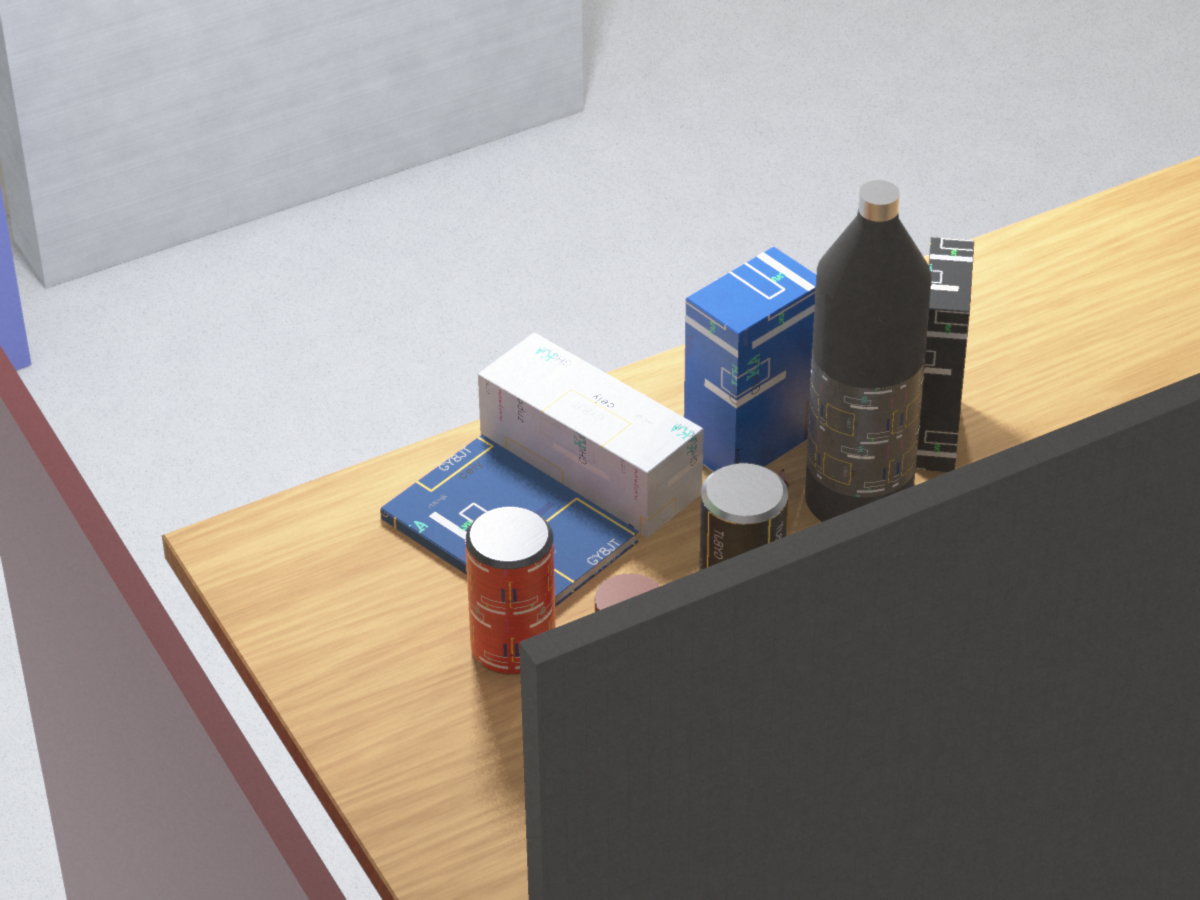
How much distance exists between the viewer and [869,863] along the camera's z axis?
78.76 inches

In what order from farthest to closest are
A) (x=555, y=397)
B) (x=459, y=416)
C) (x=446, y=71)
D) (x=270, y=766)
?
(x=446, y=71) > (x=459, y=416) > (x=270, y=766) > (x=555, y=397)

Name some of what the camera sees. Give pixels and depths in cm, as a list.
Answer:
- box [945,352]: 244.5 cm
- can [508,584]: 229.5 cm

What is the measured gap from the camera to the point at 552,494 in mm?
2497

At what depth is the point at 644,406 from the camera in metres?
2.48

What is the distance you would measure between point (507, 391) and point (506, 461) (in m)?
0.06

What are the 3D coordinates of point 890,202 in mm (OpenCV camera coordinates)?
(216, -184, 2292)

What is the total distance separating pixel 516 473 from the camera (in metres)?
2.52

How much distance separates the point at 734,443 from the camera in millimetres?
2487

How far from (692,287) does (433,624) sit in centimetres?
172.7

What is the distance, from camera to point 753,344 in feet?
7.97

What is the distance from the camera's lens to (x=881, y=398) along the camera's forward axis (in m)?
2.38

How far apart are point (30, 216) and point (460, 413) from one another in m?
0.63

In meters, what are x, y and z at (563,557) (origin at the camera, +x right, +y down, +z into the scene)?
(-0.029, 0.085, 2.443)

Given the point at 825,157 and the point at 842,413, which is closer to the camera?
the point at 842,413

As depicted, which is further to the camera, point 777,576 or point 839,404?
point 839,404

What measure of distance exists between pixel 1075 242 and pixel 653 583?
0.60m

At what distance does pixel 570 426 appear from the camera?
2.47m
